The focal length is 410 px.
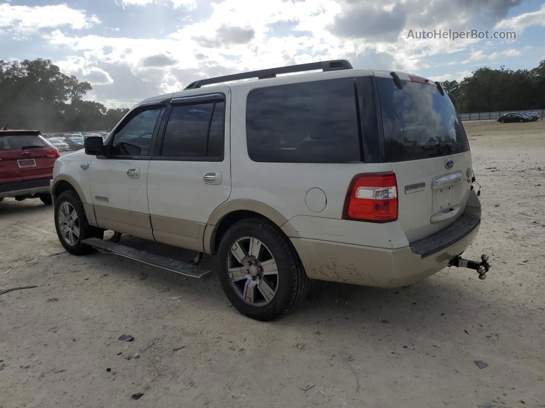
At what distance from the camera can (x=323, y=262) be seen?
3035mm

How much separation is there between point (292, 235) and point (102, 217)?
9.29 ft

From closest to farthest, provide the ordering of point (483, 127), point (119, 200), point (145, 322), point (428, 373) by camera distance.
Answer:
1. point (428, 373)
2. point (145, 322)
3. point (119, 200)
4. point (483, 127)

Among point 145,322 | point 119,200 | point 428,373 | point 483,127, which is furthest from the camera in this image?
point 483,127

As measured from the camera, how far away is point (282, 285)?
324 centimetres

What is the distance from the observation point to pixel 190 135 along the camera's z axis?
3885 millimetres

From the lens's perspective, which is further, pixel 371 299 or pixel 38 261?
pixel 38 261

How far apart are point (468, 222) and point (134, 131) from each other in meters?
3.53

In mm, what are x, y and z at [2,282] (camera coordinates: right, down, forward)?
(-3060, 891, 4609)

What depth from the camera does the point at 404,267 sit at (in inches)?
111

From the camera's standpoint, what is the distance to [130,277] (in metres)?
4.64

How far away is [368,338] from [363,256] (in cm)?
76

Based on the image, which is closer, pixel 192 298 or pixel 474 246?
pixel 192 298

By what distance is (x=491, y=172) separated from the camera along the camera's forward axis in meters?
10.8

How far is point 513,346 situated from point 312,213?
69.2 inches

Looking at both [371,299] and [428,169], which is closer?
[428,169]

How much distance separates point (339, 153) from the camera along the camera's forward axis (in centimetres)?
289

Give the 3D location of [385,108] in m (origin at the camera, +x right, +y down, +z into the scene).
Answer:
(0.80, -0.68, 2.87)

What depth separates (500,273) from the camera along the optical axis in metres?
4.22

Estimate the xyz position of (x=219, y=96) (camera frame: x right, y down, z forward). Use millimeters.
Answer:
(-481, -976, 3688)

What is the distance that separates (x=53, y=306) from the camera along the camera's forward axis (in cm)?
394

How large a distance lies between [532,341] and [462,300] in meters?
0.75

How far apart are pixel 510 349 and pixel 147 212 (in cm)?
345
